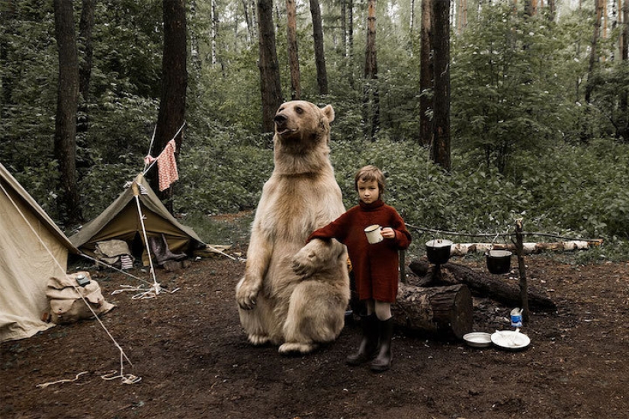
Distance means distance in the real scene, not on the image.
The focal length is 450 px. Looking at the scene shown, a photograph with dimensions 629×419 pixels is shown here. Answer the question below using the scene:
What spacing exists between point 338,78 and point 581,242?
57.3ft

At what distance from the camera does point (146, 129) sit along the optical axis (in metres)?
12.4

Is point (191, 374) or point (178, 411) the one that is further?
point (191, 374)

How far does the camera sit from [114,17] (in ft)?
45.4

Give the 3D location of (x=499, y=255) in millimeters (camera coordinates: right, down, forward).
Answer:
(1825, 454, 4414)

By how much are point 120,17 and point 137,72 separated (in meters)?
1.80

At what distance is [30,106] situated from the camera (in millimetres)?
10703

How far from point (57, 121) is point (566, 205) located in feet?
33.2

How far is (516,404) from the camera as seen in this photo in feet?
9.87

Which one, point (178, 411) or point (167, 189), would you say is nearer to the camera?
point (178, 411)

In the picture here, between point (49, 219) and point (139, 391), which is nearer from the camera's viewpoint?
point (139, 391)

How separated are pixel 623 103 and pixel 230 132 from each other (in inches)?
549

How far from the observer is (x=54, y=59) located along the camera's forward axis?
11.2 metres

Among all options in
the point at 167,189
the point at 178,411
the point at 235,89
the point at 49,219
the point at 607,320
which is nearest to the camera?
the point at 178,411

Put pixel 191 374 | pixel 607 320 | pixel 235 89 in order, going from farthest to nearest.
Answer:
pixel 235 89 > pixel 607 320 > pixel 191 374

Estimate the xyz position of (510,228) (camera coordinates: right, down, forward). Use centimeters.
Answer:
(337, 32, 770)

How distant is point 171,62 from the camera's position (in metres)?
8.61

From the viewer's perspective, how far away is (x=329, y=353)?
3.96 meters

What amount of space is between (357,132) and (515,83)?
675 centimetres

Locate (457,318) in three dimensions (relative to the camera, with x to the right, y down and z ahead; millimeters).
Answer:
(1294, 986, 4066)

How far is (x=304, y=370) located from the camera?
12.0 ft

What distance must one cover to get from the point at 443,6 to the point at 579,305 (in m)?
6.93

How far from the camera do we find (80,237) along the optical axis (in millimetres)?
7203
